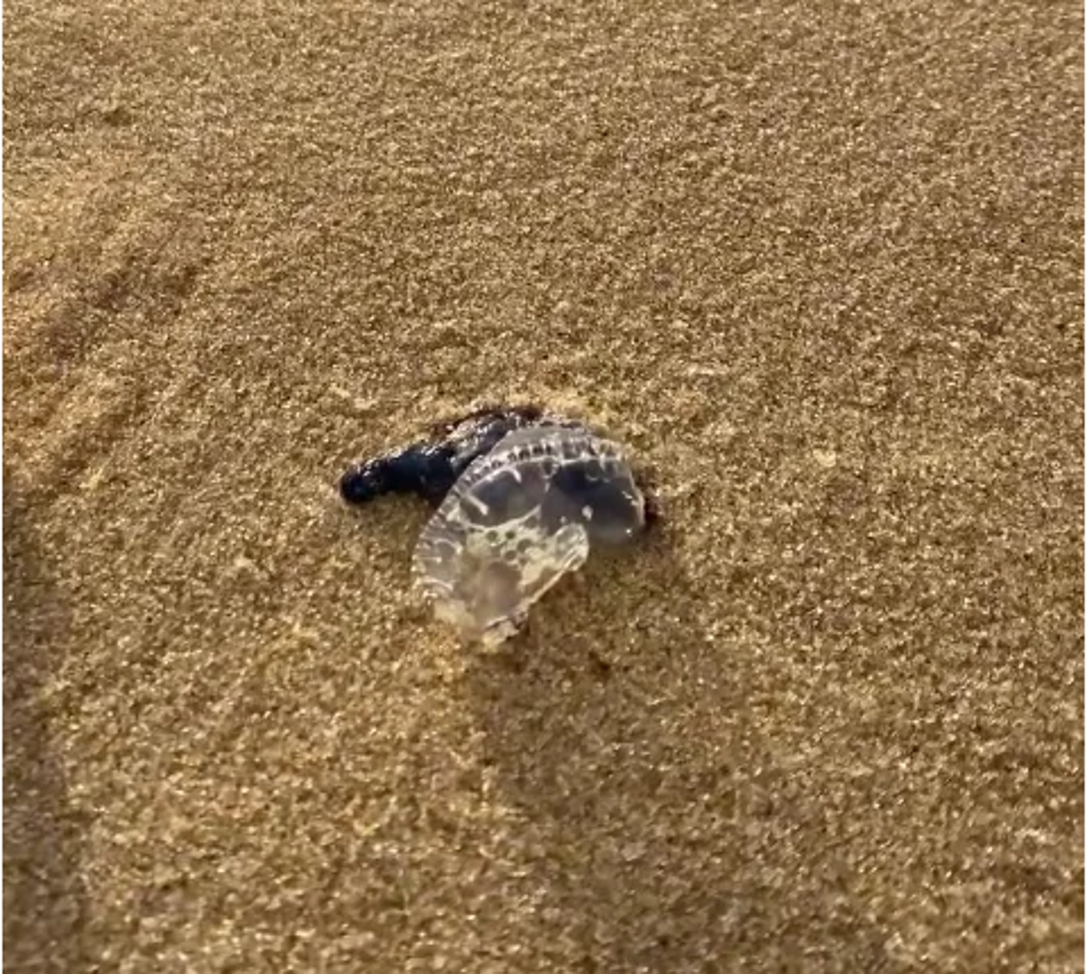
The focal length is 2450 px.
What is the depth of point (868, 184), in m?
0.577
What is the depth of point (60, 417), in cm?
54.1
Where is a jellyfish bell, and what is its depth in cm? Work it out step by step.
Location: (524, 526)
Opposite edges: (433, 603), (619, 447)
Size in pixels = √((619 - 433)² + (603 - 447)²) = 243 px
Actual size ≈ 5.0 cm
Depth = focal length × actual size / size in pixels = 2450 × 5.0 / 243 = 50.4 cm
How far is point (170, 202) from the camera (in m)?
0.571
